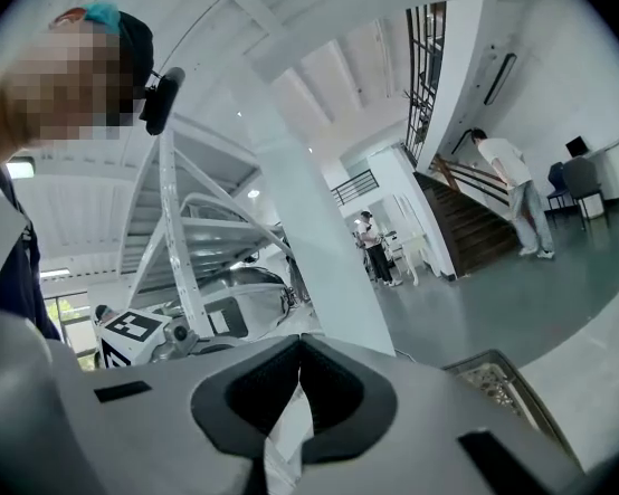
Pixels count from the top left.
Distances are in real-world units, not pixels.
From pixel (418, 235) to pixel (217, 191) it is 2789mm.
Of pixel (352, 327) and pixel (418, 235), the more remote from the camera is pixel (418, 235).
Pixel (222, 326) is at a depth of 515mm.
